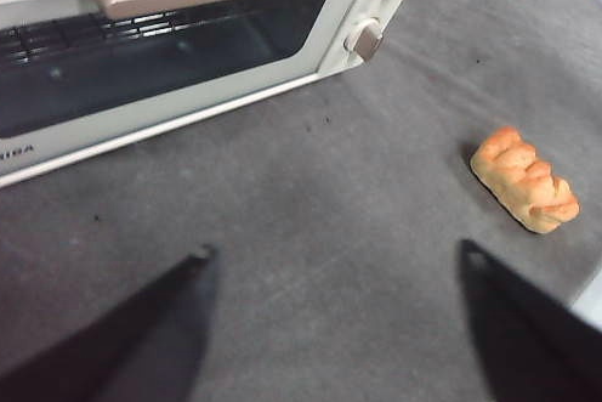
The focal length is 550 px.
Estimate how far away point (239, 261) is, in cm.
39.7
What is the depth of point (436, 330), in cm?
42.6
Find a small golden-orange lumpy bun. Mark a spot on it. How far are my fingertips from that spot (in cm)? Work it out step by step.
Where the fingertips would meet: at (344, 258), depth ≈ 12.3 cm
Small golden-orange lumpy bun: at (523, 179), depth ≈ 51.4 cm
Ahead = object depth - fingertip depth = 51.4 - 12.3 = 39.1 cm
Right of the fingertips ≈ 16.9 cm
Down from the fingertips ≈ 2.0 cm
Straight-line distance = sqrt(ahead^2 + right^2 + down^2) = sqrt(39.1^2 + 16.9^2 + 2.0^2) = 42.6 cm
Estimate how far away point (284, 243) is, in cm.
42.0
